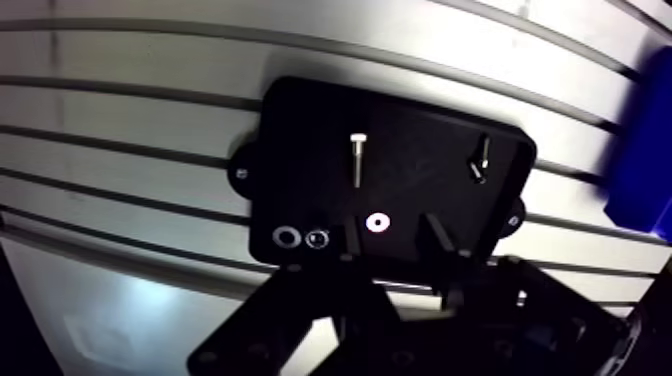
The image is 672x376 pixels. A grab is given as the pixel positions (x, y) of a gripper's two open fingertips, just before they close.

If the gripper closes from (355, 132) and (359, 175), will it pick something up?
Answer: No

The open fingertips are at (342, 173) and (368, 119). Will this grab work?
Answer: No

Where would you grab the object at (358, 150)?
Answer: [[337, 155], [376, 157]]

